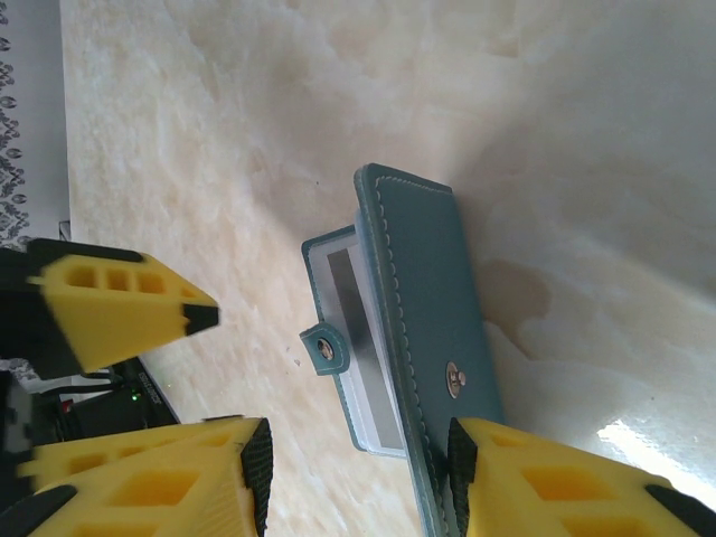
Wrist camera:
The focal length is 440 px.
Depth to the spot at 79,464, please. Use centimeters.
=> 12.0 centimeters
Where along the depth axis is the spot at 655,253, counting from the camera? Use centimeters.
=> 11.5 centimeters
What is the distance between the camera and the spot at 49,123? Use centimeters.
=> 51.7 centimeters
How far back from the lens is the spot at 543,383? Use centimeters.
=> 14.3 centimeters
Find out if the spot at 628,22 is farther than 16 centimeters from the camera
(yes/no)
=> no
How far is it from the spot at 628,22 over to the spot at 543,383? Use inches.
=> 4.1 inches
